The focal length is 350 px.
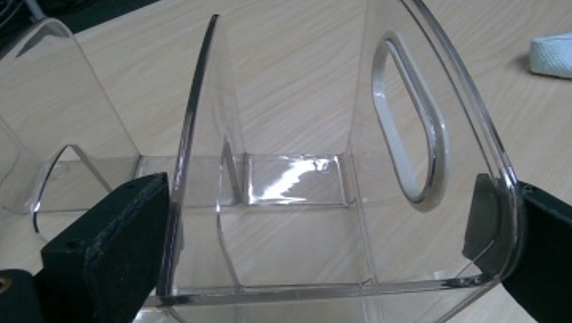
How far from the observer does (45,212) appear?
0.789 ft

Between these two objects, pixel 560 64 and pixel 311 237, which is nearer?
pixel 311 237

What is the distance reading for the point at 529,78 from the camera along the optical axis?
1.078ft

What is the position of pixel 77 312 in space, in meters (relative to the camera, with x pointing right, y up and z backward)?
(-0.036, -0.026, -0.060)

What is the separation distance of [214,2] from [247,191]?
293 millimetres

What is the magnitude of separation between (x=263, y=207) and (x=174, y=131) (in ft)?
0.36

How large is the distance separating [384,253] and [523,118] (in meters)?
0.20

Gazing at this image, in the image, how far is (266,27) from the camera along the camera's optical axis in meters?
0.40

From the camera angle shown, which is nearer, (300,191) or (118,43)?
(300,191)

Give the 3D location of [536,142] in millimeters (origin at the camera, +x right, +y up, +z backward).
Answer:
(204, 16, -277)

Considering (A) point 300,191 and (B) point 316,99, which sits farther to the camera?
(B) point 316,99

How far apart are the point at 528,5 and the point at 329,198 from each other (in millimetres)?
382

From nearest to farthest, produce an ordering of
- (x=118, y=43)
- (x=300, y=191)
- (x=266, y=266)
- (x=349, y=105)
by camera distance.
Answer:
(x=266, y=266), (x=300, y=191), (x=349, y=105), (x=118, y=43)

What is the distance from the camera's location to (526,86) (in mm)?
321

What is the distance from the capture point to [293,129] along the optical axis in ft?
0.96

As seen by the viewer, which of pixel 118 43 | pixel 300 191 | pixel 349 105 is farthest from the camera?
pixel 118 43

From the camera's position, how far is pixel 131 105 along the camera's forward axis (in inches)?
12.39

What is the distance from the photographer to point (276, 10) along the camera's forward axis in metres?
0.42

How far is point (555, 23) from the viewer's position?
1.284 feet

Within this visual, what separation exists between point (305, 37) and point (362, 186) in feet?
0.69

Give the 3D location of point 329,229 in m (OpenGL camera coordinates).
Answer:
(0.029, -0.046, -0.232)

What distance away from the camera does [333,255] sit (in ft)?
0.72

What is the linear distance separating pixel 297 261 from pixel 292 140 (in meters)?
0.10
